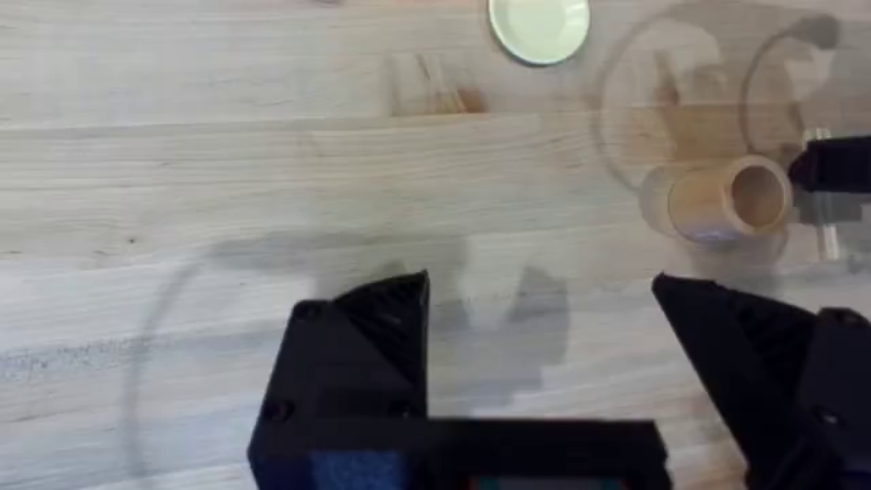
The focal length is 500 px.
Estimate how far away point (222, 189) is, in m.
0.33
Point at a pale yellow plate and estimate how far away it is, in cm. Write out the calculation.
Pixel: (539, 26)
Edge pixels: (494, 32), (587, 32)
Size in the image = 587 - 494 = 93 px
True size ≈ 7.3 cm
Depth = focal length · true size / size in the image = 500 · 7.3 / 93 = 39.2 cm
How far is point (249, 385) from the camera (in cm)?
33.3
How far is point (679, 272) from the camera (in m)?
0.40
